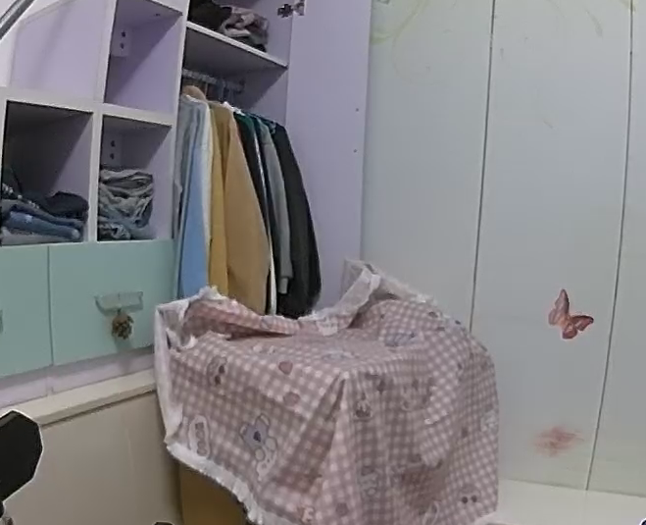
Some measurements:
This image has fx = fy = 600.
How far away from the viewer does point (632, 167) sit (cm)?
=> That's 149 cm.
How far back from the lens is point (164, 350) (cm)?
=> I'd estimate 125 cm.
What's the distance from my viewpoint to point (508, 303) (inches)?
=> Roughly 65 in.
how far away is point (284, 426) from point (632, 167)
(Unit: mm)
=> My estimate is 1151 mm.
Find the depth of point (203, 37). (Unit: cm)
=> Maybe 153 cm.
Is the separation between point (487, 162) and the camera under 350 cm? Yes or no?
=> Yes
